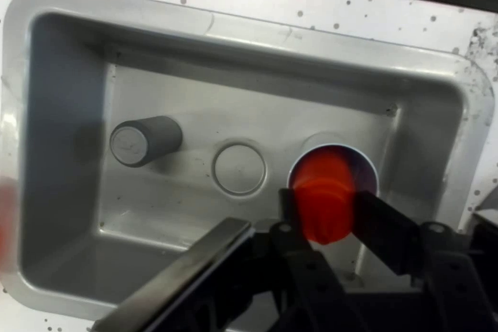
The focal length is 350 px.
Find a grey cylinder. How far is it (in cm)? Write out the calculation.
Position in the image: (146, 141)
Edges: (137, 120), (154, 159)
Size in pixels = sqrt((154 - 137)^2 + (159 - 120)^2) = 43 px
Actual size: about 2.5 cm
Depth = focal length * actual size / size in pixels = 350 * 2.5 / 43 = 20.3 cm
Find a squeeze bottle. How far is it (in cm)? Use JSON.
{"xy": [324, 210], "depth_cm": 16.4}
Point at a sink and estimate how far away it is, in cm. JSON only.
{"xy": [253, 34], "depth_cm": 17.5}
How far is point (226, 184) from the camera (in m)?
0.264
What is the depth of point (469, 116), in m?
0.173
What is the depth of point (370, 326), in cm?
8.3
